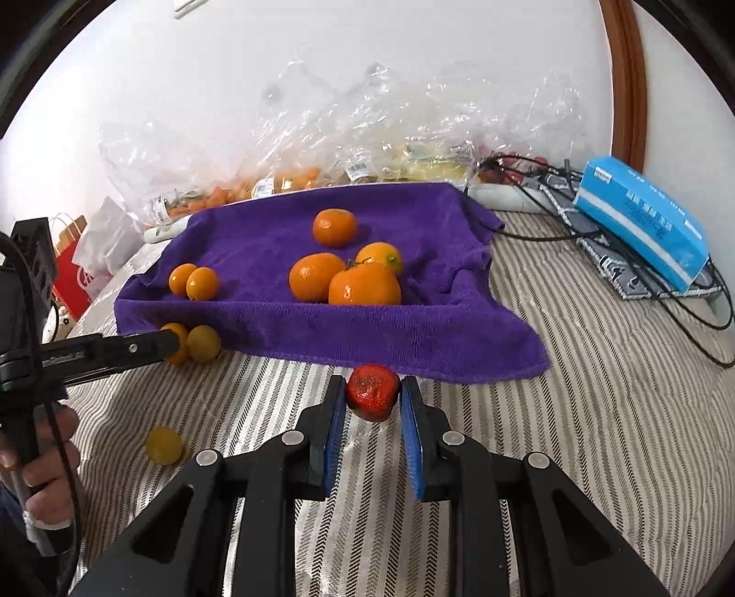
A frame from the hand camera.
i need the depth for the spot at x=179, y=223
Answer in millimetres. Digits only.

387

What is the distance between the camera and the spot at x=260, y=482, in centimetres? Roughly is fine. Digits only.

6

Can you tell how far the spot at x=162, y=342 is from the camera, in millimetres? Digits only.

154

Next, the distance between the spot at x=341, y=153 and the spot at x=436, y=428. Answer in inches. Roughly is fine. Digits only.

15

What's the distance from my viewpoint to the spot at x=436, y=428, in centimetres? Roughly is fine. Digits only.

9

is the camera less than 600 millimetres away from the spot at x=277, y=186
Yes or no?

yes

